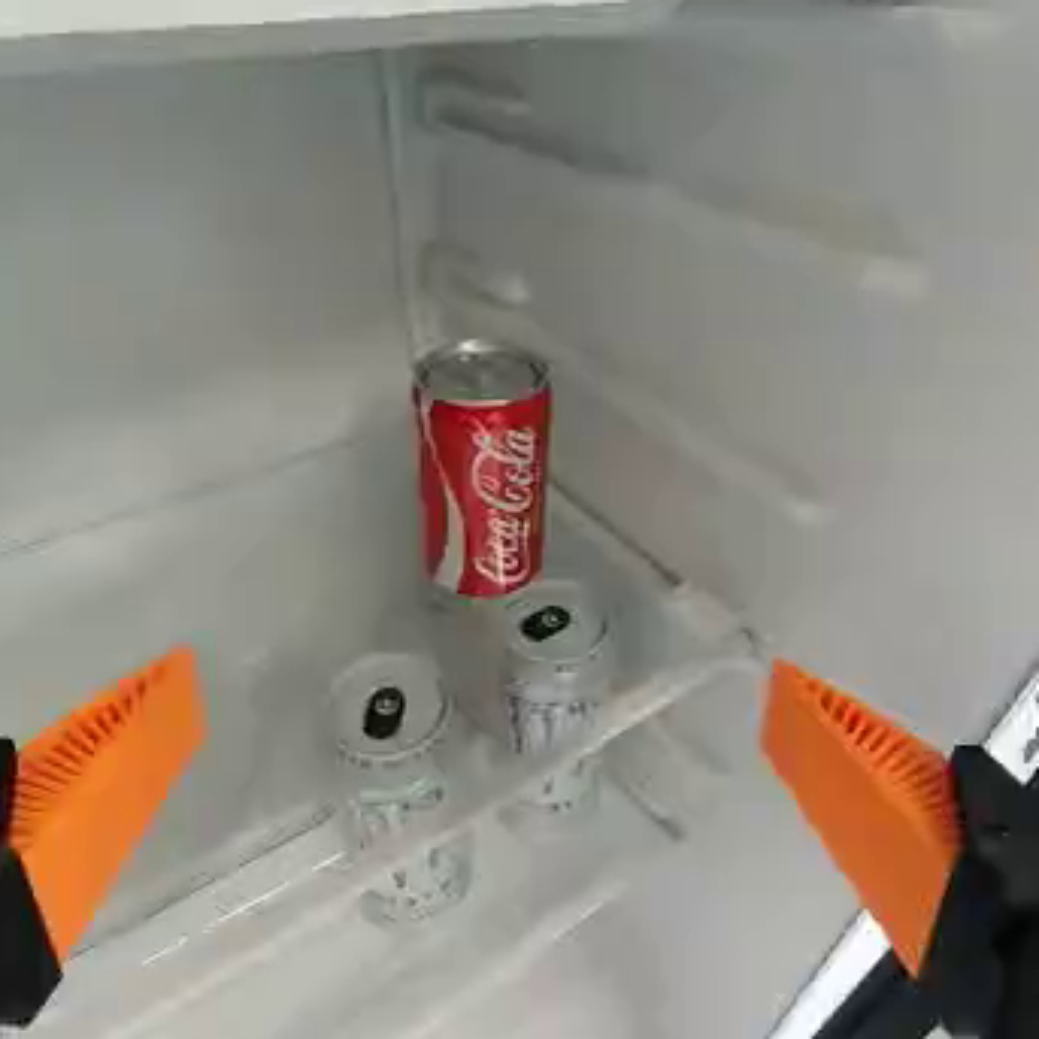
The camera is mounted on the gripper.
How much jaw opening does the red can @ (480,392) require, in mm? 51
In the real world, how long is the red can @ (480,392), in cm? 11.1
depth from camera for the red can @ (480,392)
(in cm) 27.7
